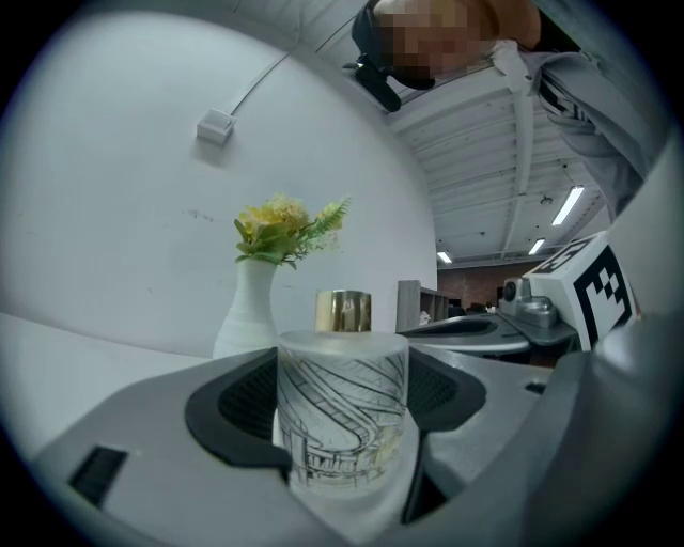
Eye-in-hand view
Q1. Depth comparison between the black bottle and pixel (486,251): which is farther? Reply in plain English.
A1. I can't see the black bottle here.

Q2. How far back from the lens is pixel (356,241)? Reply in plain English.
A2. Roughly 606 mm.

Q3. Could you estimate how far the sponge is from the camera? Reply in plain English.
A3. I can't find the sponge in this picture.

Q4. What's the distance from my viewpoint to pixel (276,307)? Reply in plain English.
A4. Looks like 372 mm.

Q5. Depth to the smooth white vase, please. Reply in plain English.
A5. Roughly 171 mm.

